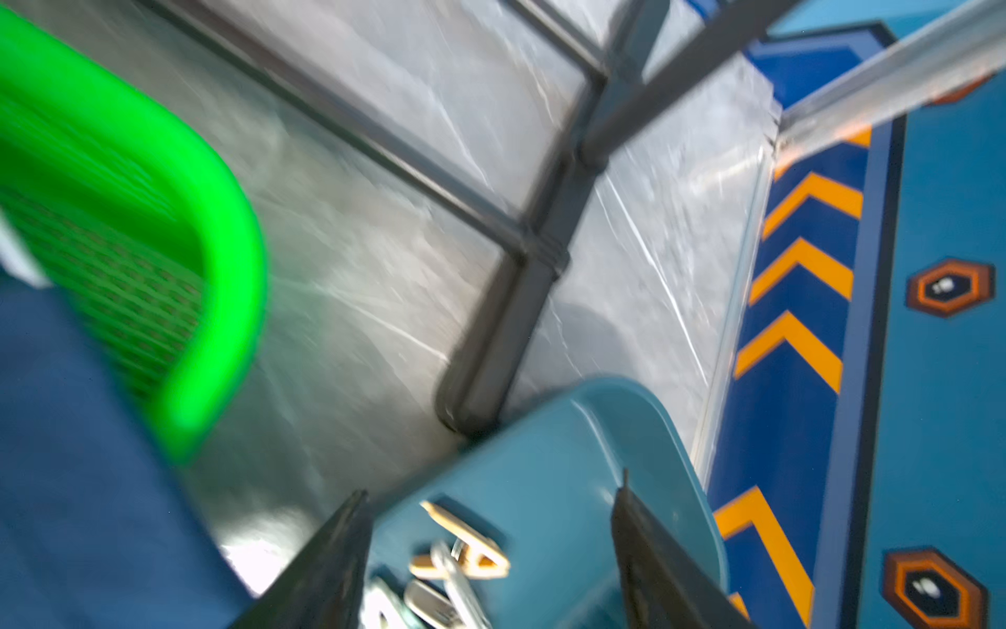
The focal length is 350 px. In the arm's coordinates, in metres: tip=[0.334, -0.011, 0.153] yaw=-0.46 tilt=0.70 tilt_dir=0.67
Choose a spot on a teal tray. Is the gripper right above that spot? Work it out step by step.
Teal tray: pixel (544, 451)
Spot straight below the gripper: (419, 426)
Offset right in the image ≈ 0.088 m
Offset up in the image ≈ -0.019 m
Image right, in the arm's axes = (cos(yaw), sin(yaw)) = (cos(-0.46), sin(-0.46)) = (0.896, -0.444)
Image up, in the arm's axes = (-sin(yaw), cos(yaw)) = (0.444, 0.896)
Move = offset right × image right + offset up × image up = 0.088 × (0.896, -0.444) + (-0.019) × (0.444, 0.896) = (0.070, -0.056) m
Goal = tip + move = (0.334, -0.011) + (0.070, -0.056) = (0.404, -0.067) m
Distance to move = √(0.070² + (-0.056)²) = 0.090 m
Lined up (within 0.02 m)? 0.090 ≥ 0.02, so no
